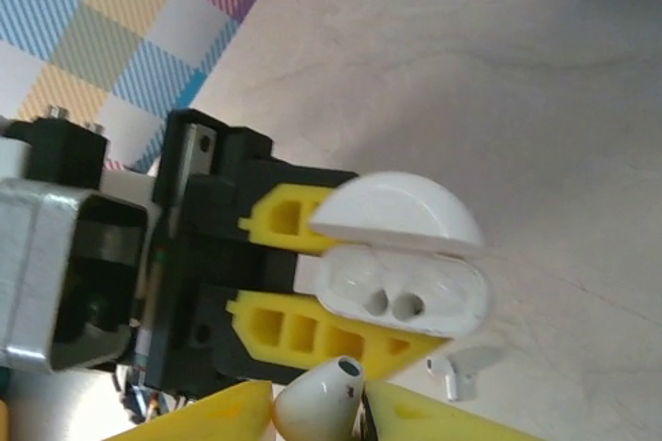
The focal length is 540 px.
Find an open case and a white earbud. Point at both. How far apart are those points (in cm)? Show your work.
Open case: at (405, 291), depth ≈ 14.2 cm
White earbud: at (326, 408), depth ≈ 8.3 cm
Gap across the image ≈ 2.4 cm
Depth gap = 14.2 − 8.3 = 5.9 cm
Total distance = √(gap across the image² + depth gap²) = √(2.4² + 5.9²) = 6.4 cm
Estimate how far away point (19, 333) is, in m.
0.113
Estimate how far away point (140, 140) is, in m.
0.781
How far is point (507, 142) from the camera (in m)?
0.388
